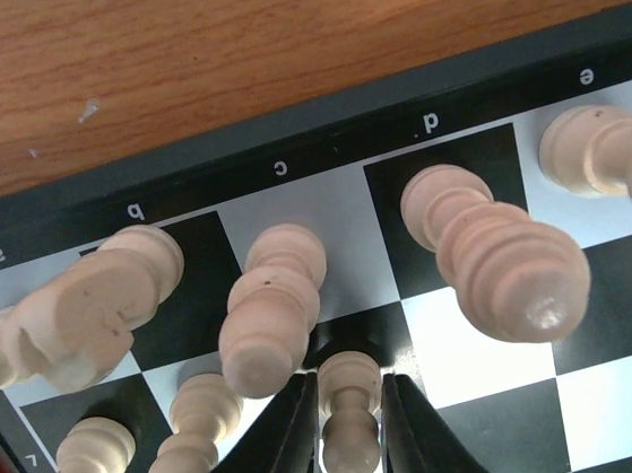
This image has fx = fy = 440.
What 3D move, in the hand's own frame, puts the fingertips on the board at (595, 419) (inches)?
Right by 2.5 in / down by 0.7 in / forward by 0.4 in
